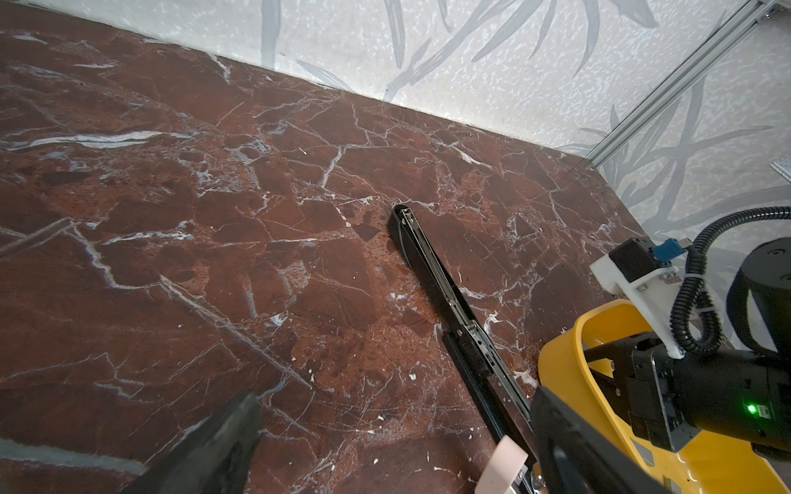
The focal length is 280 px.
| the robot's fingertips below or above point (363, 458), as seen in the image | above |
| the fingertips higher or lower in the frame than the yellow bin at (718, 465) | higher |
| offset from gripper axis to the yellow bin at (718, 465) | 13 inches to the right / 9 inches down |
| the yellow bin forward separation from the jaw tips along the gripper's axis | 4 inches |
